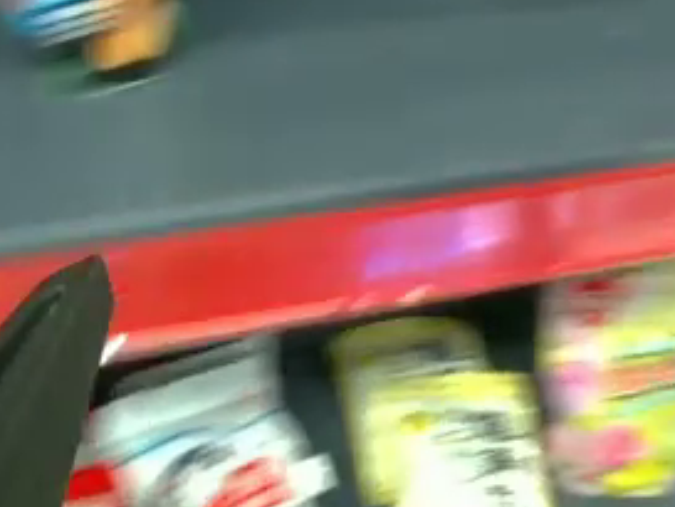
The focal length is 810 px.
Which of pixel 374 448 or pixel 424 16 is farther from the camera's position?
pixel 374 448

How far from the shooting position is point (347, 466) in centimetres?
69.4

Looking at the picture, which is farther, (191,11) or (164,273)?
(191,11)

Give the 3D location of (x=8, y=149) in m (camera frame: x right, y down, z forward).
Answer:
(-0.135, -0.042, 0.347)

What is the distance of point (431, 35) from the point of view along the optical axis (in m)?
0.409

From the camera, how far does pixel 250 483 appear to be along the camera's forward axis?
2.080 ft

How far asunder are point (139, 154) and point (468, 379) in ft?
1.540

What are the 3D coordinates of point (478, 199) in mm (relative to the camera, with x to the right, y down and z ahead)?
(55, -20, 318)

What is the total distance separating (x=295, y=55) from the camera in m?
0.396

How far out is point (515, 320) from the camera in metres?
0.800

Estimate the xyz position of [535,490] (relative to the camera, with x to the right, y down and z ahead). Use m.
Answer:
(0.164, 0.198, 0.656)

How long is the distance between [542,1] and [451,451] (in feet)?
1.253

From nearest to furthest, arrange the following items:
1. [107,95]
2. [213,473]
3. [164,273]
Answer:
[164,273] < [107,95] < [213,473]

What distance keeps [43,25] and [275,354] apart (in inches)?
18.62

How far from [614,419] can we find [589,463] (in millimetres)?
51

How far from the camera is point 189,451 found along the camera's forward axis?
648 mm

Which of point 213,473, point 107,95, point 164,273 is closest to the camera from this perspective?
point 164,273

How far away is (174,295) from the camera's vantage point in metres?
0.306

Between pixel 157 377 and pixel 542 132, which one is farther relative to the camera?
pixel 157 377

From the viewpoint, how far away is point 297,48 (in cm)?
40.1

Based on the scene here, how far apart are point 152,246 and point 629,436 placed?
1.537ft

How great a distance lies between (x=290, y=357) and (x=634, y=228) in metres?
0.495

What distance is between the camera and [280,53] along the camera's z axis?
1.302 feet
